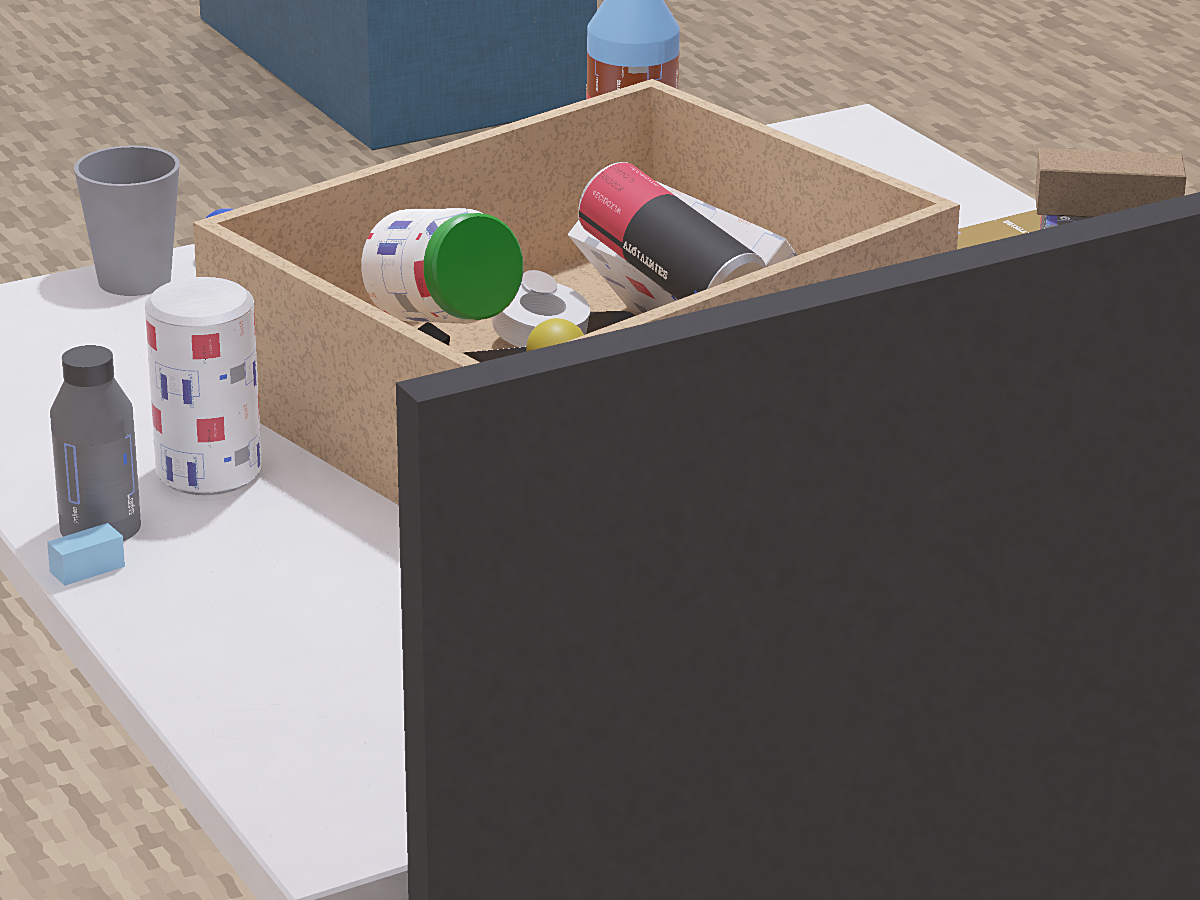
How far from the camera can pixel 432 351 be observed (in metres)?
1.799

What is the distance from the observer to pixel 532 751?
1317 millimetres

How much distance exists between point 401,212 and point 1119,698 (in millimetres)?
678

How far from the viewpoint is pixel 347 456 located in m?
1.906

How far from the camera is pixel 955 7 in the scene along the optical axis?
15.516 feet

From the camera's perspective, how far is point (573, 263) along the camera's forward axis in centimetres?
219.3

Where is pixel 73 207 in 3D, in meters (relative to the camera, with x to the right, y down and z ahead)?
(-0.693, -0.319, 4.006)

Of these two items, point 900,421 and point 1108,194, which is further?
point 1108,194

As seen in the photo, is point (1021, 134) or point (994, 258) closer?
point (994, 258)

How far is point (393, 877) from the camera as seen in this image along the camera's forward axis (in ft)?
5.055

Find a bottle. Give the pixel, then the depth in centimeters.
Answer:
[94,446], 179.8 centimeters

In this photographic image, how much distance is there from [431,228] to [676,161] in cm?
31.5

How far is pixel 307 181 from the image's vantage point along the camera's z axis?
4.091 meters

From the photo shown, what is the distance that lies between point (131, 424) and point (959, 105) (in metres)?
2.711

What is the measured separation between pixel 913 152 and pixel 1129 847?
0.952m

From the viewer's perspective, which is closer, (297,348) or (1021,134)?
(297,348)

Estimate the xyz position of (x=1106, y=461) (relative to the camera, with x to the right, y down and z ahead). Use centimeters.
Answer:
(23.6, 0.5, 142.1)

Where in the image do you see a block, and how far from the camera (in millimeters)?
(86, 554), 1788 millimeters

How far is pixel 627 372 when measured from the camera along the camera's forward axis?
1257 millimetres
